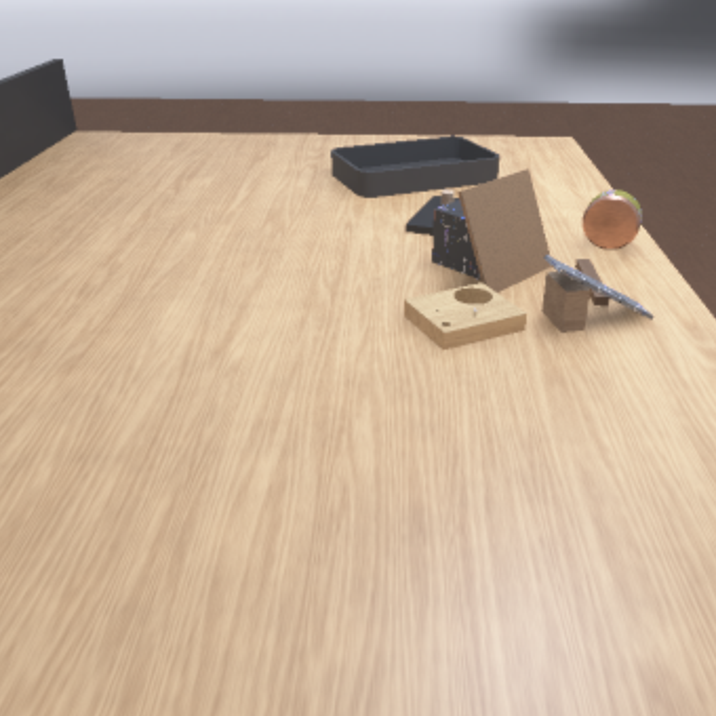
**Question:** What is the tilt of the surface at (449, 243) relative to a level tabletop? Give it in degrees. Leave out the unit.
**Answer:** 90

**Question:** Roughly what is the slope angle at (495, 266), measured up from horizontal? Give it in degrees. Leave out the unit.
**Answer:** 66

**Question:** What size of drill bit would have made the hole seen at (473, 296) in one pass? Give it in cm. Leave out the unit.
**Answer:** 5.0

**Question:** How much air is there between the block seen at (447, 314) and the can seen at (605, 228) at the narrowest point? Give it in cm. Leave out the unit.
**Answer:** 25.9

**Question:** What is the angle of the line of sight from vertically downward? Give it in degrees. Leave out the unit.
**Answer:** 60

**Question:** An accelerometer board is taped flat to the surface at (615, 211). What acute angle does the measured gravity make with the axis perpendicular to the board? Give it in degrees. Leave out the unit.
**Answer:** 89

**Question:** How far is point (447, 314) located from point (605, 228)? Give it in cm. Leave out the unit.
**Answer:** 37.5

